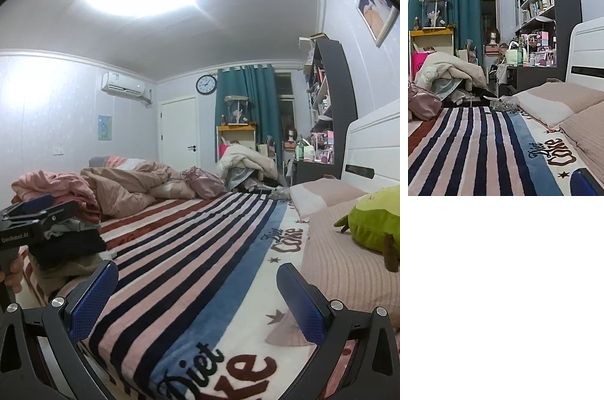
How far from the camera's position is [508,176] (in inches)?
22.99

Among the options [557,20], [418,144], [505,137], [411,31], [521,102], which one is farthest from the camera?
[411,31]

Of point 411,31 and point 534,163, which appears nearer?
point 534,163

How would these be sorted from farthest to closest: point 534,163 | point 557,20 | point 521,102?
point 557,20 → point 521,102 → point 534,163

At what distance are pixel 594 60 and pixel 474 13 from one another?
2.14m

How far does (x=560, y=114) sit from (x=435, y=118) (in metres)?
0.69

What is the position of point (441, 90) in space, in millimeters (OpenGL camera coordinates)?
(-584, 70, -1906)

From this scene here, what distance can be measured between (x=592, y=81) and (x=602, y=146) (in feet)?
2.51

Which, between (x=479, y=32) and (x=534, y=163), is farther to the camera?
(x=479, y=32)

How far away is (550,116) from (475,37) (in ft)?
7.29

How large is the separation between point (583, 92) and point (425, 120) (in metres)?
0.89

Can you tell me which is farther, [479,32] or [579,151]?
[479,32]

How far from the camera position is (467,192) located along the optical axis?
49.3 centimetres

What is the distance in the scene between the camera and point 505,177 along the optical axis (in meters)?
0.58

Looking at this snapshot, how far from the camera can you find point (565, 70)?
5.562 ft

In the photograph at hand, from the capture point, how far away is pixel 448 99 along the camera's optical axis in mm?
1968

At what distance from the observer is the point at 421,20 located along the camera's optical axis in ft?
9.04

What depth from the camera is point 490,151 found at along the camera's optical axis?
758mm

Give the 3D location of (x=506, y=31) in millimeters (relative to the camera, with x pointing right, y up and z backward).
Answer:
(20, 1010, -3147)

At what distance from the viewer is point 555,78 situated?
1.70 metres

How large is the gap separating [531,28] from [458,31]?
1.04 m

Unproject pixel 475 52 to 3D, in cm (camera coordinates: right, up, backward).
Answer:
(-41.8, 64.6, -297.5)

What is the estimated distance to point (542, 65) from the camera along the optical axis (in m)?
1.87
